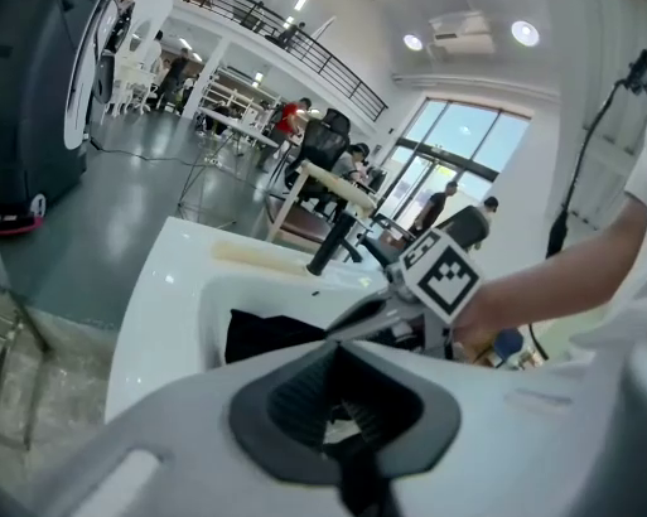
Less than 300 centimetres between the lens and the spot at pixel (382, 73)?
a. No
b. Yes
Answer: a
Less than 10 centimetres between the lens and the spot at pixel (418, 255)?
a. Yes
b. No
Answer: b
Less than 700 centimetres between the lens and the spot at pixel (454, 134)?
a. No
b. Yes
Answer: b
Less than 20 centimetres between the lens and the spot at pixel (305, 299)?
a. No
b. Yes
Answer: a
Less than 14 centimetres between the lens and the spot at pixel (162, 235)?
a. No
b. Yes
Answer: a
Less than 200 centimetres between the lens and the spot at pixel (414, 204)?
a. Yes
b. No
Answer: b
